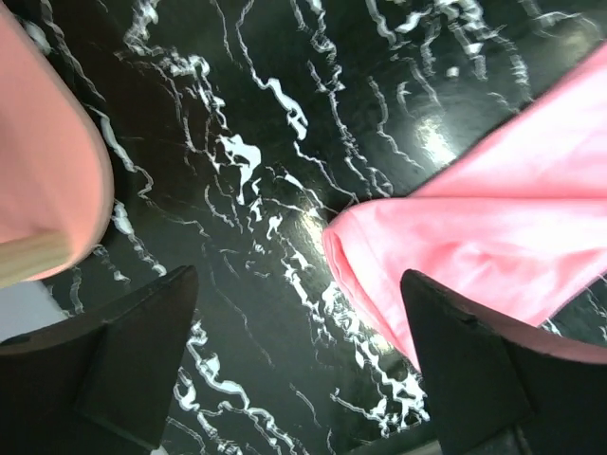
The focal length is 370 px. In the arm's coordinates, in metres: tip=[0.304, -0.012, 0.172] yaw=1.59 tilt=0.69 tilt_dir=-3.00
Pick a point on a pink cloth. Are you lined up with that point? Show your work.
Pink cloth: pixel (506, 227)
Spot straight below the gripper: (322, 219)
Gap right in the image ≈ 0.133 m
Gap up in the image ≈ 0.002 m
Image right, in the arm's axes = (cos(yaw), sin(yaw)) = (cos(1.59), sin(1.59)) = (-0.019, 1.000)
Image up, in the arm's axes = (-sin(yaw), cos(yaw)) = (-1.000, -0.019)
Move = gap right * image right + gap up * image up = 0.133 * (-0.019, 1.000) + 0.002 * (-1.000, -0.019) = (-0.005, 0.133) m
New position = tip + move = (0.304, -0.012) + (-0.005, 0.133) = (0.299, 0.121) m
Distance to move = sqrt((-0.005)^2 + 0.133^2) = 0.133 m
Lined up (within 0.02 m)? 0.133 >= 0.02, so no
